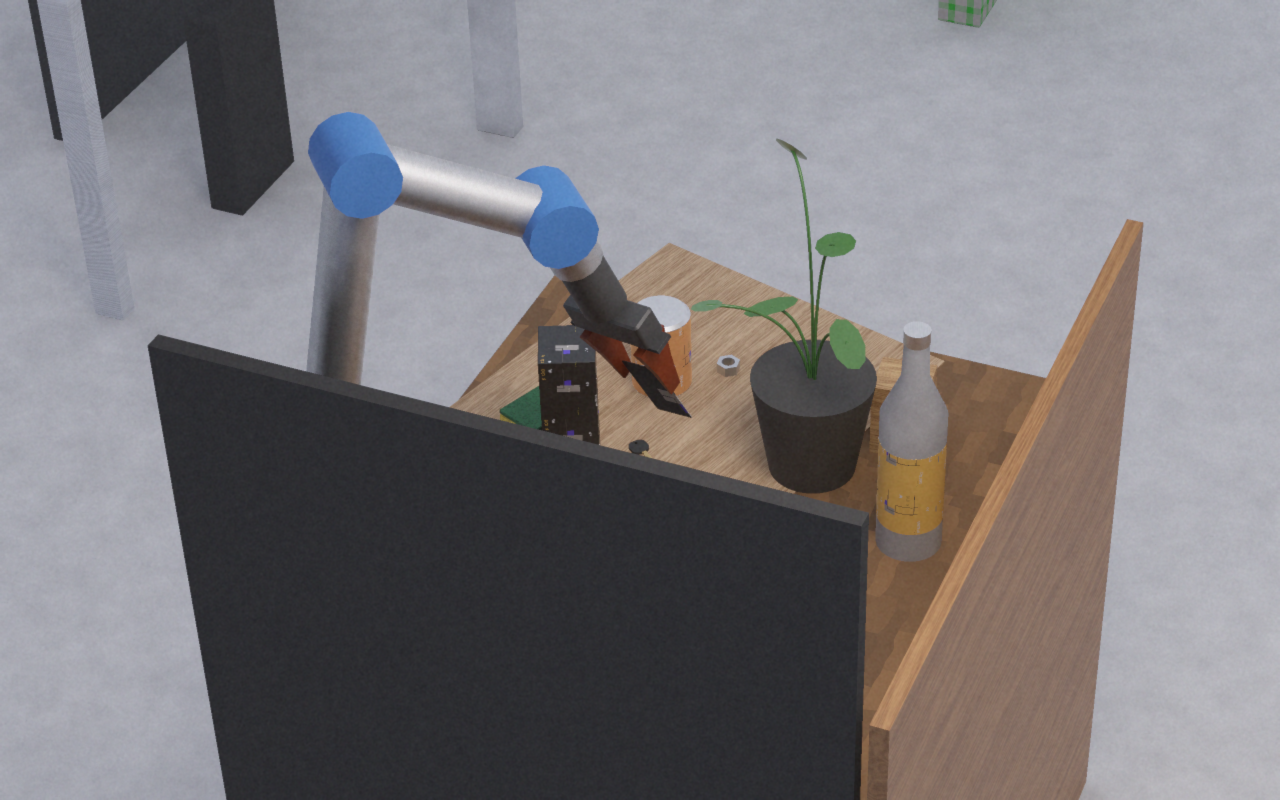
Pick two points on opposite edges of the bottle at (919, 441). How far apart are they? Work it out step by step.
Actual size ≈ 7.4 cm
Opposite edges: (879, 440), (946, 442)
Size in pixels = √((946 − 879)² + (442 − 440)²) = 67 px
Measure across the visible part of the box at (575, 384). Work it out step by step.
Actual size ≈ 6.6 cm
Opposite edges: (539, 386), (597, 384)
Size in pixels = √((597 − 539)² + (386 − 384)²) = 58 px
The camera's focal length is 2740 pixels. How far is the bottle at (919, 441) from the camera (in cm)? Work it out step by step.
Depth = focal length × actual size / size in pixels = 2740 × 7.4 / 67 = 302.6 cm
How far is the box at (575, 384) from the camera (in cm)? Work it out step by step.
Depth = focal length × actual size / size in pixels = 2740 × 6.6 / 58 = 311.8 cm
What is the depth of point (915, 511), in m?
3.079
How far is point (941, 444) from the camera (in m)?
3.037
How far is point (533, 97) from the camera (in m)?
5.229
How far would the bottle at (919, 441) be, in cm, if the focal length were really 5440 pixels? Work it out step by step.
Depth = focal length × actual size / size in pixels = 5440 × 7.4 / 67 = 600.8 cm
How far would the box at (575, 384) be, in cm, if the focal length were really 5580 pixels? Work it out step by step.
Depth = focal length × actual size / size in pixels = 5580 × 6.6 / 58 = 635.0 cm
